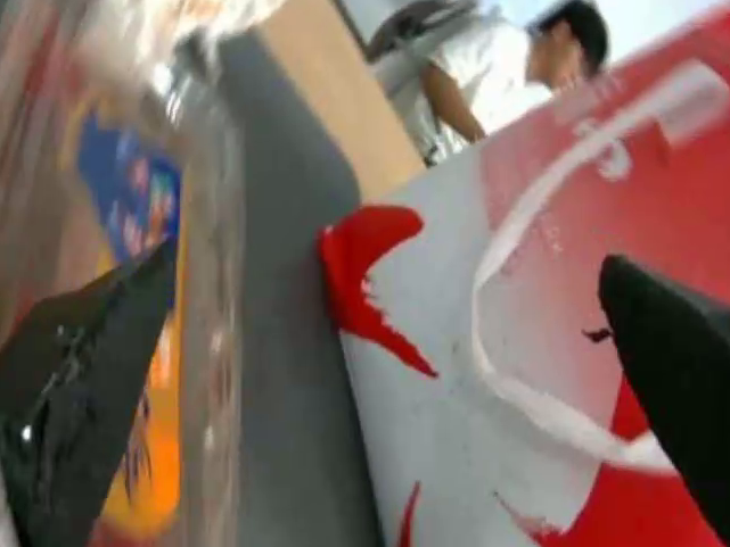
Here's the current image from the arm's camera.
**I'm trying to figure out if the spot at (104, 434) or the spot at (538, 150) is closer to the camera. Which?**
spot at (104, 434)

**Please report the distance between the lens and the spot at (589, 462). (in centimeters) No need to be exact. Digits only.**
25

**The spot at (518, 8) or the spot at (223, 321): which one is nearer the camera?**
spot at (223, 321)

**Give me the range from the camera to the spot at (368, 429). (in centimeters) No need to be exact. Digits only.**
35

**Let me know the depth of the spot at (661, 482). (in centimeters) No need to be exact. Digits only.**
24

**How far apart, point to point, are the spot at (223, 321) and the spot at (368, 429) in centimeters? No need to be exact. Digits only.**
11

